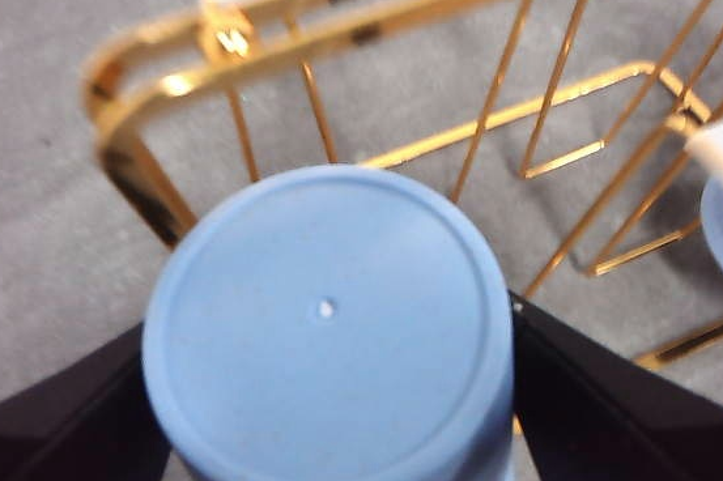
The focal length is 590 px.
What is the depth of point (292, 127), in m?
0.299
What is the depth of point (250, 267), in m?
0.095
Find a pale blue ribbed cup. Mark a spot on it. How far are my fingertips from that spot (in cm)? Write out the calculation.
Where the fingertips would meet: pixel (346, 311), depth ≈ 13.3 cm
Pale blue ribbed cup: pixel (327, 337), depth ≈ 8.6 cm
Forward = object depth − fingertip depth = 8.6 − 13.3 = -4.7 cm
Right of the fingertips ≈ -0.3 cm
Down from the fingertips ≈ -0.6 cm
Straight-line distance = √(forward² + right² + down²) = √((-4.7)² + (-0.3)² + (-0.6)²) = 4.7 cm
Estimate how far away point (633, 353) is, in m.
0.235
